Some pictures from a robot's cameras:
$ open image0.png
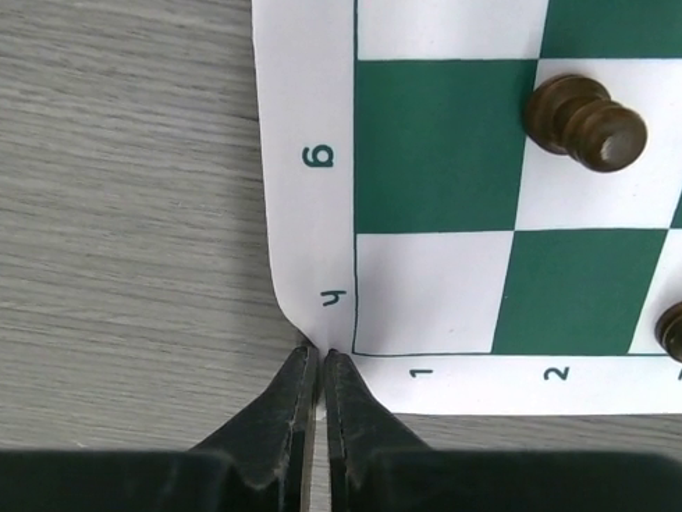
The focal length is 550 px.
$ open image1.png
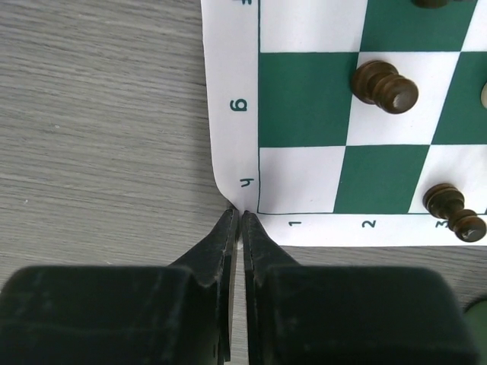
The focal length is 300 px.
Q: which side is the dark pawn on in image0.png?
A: right
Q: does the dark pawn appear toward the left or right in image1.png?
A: right
